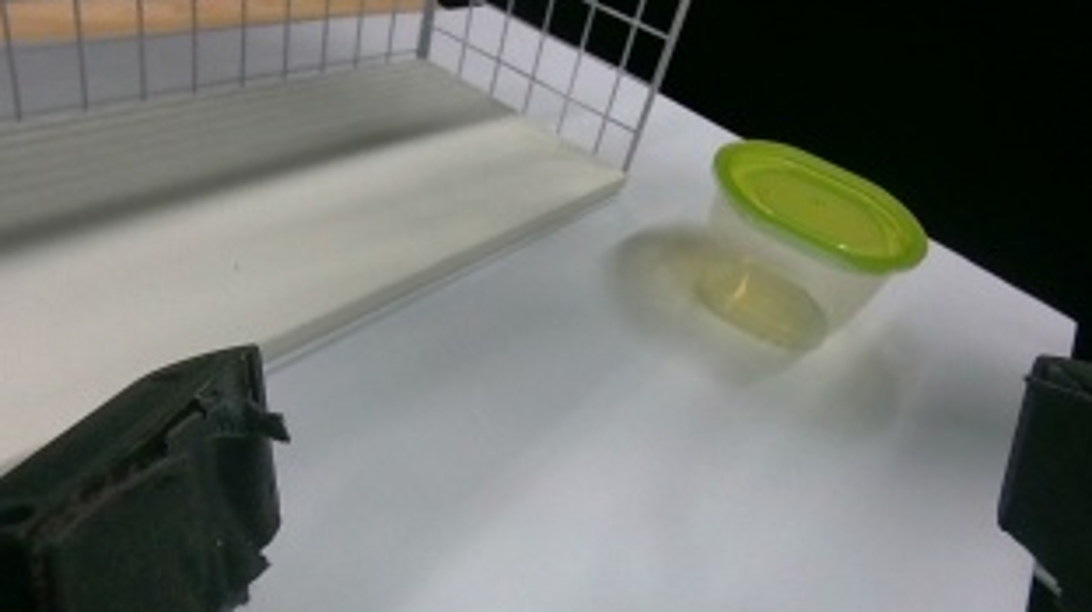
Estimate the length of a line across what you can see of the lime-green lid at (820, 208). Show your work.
True size ≈ 10.0 cm
Edge pixels: (714, 159), (923, 256)
Size in the image = sqrt((923 - 714)^2 + (256 - 159)^2) = 230 px
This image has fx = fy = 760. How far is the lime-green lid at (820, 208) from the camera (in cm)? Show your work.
Depth = focal length * true size / size in the image = 760 * 10.0 / 230 = 33.0 cm
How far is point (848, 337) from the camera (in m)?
0.38
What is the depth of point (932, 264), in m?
0.48
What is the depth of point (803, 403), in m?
0.33
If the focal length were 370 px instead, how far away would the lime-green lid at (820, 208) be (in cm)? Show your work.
Depth = focal length * true size / size in the image = 370 * 10.0 / 230 = 16.1 cm
